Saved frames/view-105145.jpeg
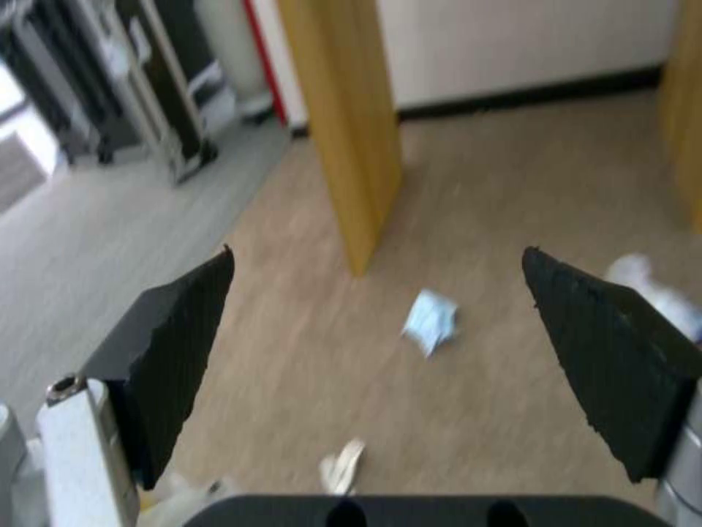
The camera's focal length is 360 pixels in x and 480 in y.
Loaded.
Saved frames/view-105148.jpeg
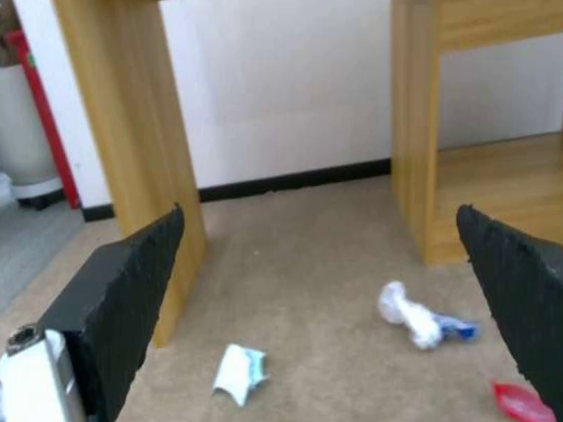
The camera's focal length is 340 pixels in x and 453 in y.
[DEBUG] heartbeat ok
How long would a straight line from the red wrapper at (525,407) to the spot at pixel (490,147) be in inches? 29.6 inches
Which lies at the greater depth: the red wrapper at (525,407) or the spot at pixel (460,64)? The spot at pixel (460,64)
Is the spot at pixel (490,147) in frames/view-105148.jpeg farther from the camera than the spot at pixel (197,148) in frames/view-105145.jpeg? No
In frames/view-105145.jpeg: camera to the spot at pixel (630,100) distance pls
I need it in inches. 37.6 inches
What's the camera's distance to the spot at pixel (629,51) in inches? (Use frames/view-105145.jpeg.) 37.0 inches
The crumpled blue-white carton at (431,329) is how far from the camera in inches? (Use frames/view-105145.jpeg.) 26.5 inches
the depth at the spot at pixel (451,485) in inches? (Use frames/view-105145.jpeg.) 20.6 inches
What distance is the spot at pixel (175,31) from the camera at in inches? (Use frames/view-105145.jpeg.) 83.3 inches
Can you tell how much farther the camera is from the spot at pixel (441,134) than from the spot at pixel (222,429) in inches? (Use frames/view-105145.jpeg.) 17.9 inches
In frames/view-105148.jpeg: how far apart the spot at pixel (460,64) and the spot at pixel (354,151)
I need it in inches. 16.3 inches
